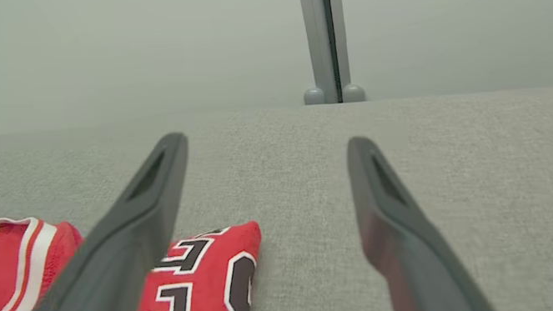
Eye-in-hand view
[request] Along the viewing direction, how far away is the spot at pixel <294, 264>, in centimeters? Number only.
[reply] 25.8
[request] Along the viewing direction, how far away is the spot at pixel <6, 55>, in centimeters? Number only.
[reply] 84.1
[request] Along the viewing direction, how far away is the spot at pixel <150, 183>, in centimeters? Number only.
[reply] 8.9
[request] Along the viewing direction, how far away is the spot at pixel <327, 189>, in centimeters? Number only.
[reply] 30.8
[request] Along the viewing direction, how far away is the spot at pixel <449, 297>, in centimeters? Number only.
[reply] 6.9
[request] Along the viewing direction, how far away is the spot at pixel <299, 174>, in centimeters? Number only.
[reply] 33.1
